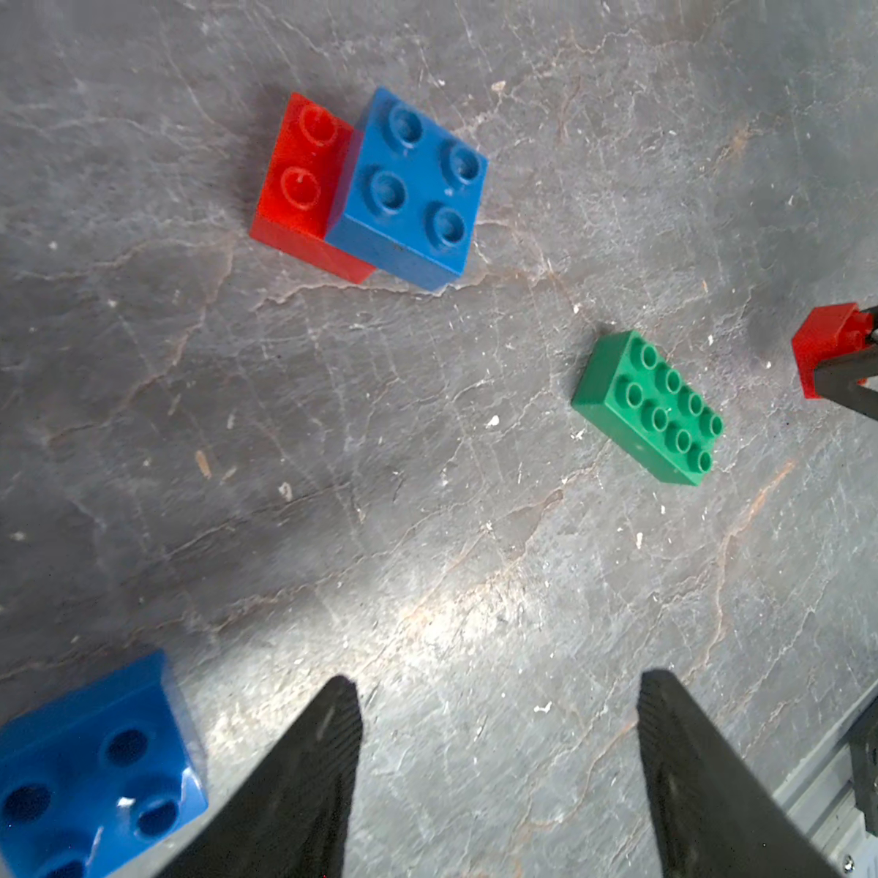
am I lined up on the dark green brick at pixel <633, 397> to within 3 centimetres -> nope
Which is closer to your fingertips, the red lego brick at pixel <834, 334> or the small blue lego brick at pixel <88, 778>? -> the small blue lego brick
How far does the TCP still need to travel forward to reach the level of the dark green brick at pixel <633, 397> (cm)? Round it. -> 11 centimetres
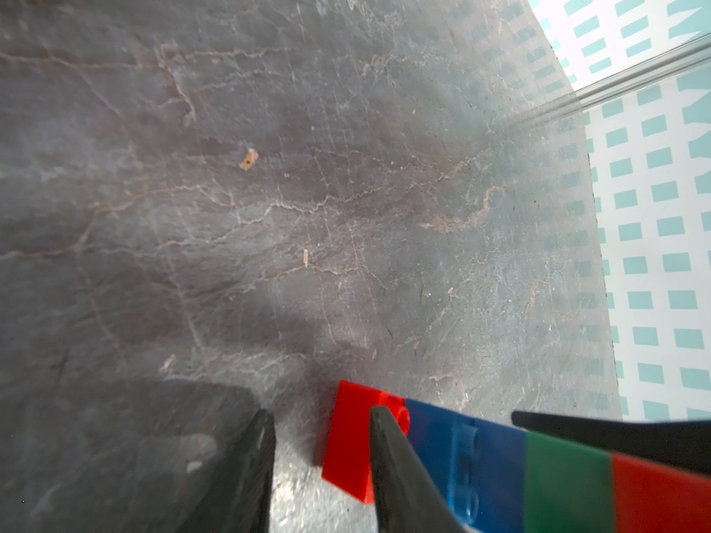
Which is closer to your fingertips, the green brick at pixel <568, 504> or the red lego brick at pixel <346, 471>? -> the red lego brick
